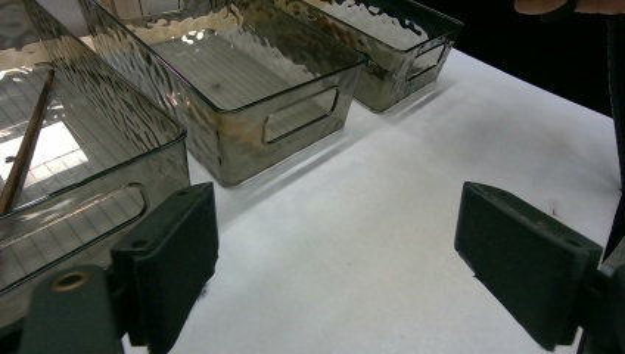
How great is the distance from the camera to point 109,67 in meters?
0.217

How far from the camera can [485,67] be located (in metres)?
0.503

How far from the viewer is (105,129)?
0.909ft

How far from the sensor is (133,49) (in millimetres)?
263

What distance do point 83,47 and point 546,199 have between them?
423mm

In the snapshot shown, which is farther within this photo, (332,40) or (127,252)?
(332,40)

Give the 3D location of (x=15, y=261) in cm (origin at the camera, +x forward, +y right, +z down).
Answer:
(19.1, -17.8, 5.2)

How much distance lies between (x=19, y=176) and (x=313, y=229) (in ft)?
0.715

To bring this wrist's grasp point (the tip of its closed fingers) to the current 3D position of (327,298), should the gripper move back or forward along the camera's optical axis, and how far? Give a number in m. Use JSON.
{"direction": "forward", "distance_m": 0.096}

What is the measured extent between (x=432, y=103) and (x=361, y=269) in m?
0.260

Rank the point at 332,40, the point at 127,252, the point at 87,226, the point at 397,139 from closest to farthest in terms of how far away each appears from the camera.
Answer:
the point at 127,252, the point at 87,226, the point at 332,40, the point at 397,139

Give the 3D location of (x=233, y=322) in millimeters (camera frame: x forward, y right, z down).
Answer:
(189, -46, 87)

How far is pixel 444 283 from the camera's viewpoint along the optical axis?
0.753ft

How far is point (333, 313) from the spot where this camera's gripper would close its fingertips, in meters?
0.121

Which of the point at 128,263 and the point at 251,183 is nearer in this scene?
the point at 128,263

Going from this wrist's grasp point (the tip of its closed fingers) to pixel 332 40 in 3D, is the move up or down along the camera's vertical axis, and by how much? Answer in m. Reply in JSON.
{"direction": "up", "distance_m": 0.134}

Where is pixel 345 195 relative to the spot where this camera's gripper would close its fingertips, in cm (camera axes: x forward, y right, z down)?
(16.0, 1.9, 1.0)

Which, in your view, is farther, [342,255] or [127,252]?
[342,255]

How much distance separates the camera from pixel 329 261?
22.7 centimetres

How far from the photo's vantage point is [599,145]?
392 millimetres

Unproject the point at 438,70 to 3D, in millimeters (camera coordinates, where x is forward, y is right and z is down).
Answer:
(422, 169, -141)

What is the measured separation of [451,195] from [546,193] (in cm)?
10.8

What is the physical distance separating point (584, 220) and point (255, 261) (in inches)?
12.11

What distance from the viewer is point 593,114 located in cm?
45.0

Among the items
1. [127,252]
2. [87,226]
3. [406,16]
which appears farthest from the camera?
[406,16]

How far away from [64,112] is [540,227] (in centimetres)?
35.3

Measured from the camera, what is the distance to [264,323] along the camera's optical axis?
0.629 ft
